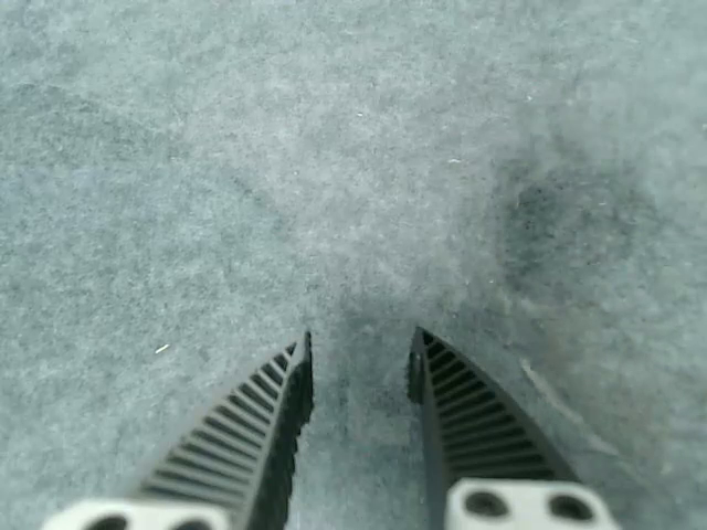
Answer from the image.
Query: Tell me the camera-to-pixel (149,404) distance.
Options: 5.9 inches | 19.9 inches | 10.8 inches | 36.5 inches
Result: 5.9 inches
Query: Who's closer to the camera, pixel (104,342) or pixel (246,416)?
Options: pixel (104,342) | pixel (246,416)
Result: pixel (246,416)
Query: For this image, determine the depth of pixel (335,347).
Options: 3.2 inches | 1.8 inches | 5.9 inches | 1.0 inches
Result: 5.9 inches
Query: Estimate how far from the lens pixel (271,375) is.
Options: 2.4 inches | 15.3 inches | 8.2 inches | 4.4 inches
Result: 4.4 inches
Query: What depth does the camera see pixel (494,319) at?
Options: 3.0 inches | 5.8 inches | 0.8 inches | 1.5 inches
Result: 5.8 inches
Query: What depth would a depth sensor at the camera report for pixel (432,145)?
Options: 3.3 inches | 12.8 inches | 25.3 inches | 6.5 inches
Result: 6.5 inches
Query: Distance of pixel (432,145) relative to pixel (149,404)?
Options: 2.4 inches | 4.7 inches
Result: 4.7 inches
